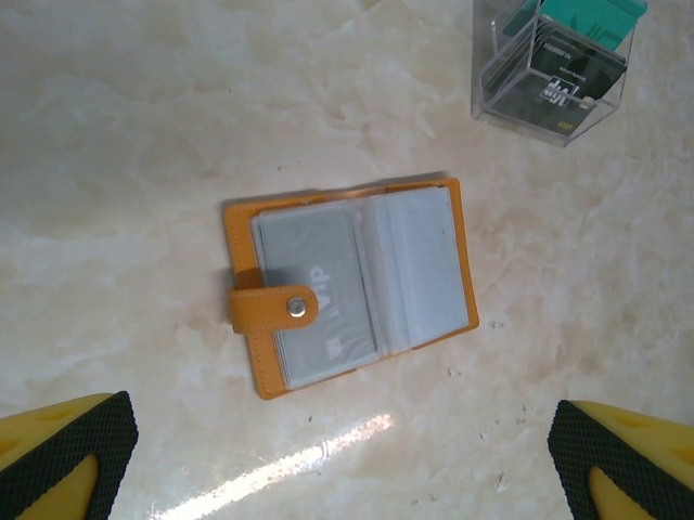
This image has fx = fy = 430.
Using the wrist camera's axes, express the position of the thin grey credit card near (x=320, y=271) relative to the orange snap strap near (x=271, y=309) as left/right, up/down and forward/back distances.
right: 2.2 centimetres, then up: 1.8 centimetres, then forward: 2.7 centimetres
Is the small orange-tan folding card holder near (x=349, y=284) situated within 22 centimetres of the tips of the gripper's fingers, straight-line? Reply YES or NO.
YES
